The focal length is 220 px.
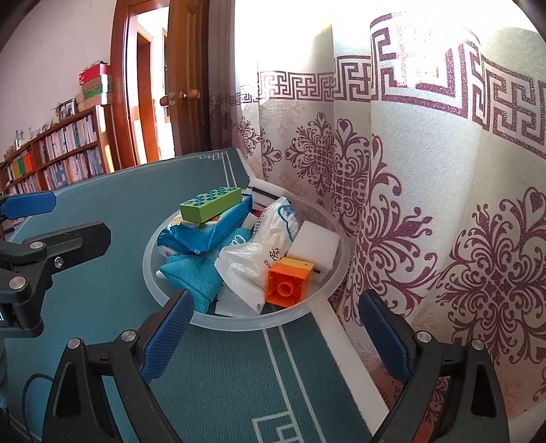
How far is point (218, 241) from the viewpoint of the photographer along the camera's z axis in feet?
0.615

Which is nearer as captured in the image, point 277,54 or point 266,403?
point 266,403

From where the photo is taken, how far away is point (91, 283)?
206mm

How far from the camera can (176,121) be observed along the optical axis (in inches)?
30.23

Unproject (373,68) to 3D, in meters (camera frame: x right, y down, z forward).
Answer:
(0.055, -0.085, 0.090)

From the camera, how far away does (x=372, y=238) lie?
12.5 cm

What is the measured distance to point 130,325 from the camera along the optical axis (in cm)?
16.7

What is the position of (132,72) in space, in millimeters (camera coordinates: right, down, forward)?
(-1108, -1189, 1162)

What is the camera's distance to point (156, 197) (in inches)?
15.90

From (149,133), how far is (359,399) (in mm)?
2724

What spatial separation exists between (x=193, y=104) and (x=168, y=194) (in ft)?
2.354

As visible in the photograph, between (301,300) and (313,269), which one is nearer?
(301,300)

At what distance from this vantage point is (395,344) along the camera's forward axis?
0.064m

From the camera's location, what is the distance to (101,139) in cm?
109.3

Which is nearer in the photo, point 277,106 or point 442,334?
point 442,334

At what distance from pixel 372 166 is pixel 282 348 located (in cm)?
15.3

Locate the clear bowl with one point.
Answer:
(331, 286)

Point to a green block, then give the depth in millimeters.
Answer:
(210, 203), 186 millimeters

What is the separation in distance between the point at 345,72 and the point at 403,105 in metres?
0.133
